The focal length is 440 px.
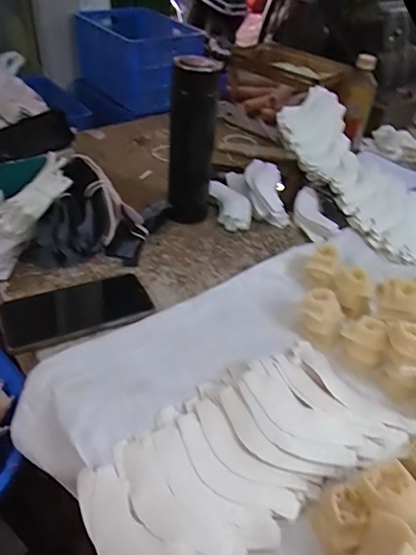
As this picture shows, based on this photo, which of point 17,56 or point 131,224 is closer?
point 131,224

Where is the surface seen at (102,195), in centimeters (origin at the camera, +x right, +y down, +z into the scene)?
(-14.5, -11.3, 60.5)

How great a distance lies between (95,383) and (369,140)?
0.827 meters

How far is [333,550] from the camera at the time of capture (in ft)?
1.069

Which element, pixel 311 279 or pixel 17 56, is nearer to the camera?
pixel 311 279

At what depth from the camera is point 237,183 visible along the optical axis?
2.546ft

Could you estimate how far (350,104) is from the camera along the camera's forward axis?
0.849m

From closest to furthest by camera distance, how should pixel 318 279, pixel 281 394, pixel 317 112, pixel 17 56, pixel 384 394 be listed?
1. pixel 281 394
2. pixel 384 394
3. pixel 318 279
4. pixel 17 56
5. pixel 317 112

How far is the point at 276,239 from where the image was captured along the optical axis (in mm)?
677

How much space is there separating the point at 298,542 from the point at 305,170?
23.51 inches

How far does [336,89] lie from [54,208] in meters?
0.598

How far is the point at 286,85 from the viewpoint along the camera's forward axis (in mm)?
880

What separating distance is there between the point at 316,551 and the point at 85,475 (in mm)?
193

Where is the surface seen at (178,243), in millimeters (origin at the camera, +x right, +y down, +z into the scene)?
(-42, -49, 640)

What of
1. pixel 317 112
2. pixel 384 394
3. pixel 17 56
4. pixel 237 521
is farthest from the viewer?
pixel 317 112

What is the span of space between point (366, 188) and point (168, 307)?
0.398 metres

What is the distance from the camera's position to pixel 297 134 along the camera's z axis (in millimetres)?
790

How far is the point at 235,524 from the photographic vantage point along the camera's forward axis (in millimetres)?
339

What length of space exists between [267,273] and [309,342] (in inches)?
4.50

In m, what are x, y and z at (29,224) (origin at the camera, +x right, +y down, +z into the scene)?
(-0.225, -0.067, 0.552)

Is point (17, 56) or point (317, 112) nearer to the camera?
point (17, 56)

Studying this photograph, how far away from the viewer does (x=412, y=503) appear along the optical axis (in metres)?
0.313

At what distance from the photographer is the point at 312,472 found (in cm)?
37.1
